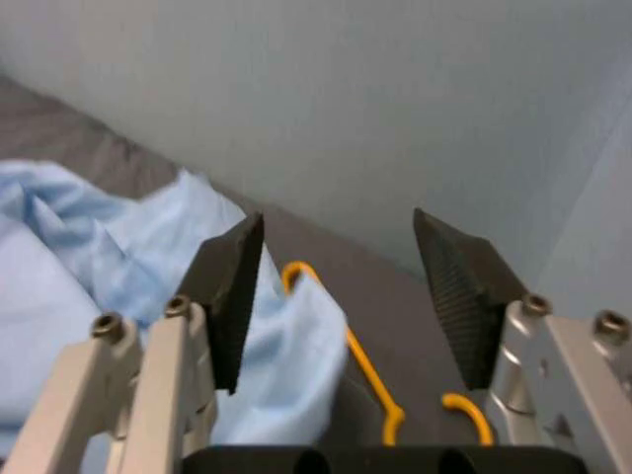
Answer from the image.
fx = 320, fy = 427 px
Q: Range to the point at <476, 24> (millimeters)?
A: 384
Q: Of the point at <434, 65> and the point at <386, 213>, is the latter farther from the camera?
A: yes
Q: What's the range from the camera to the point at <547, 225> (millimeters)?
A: 411
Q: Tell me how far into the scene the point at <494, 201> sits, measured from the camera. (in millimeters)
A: 438
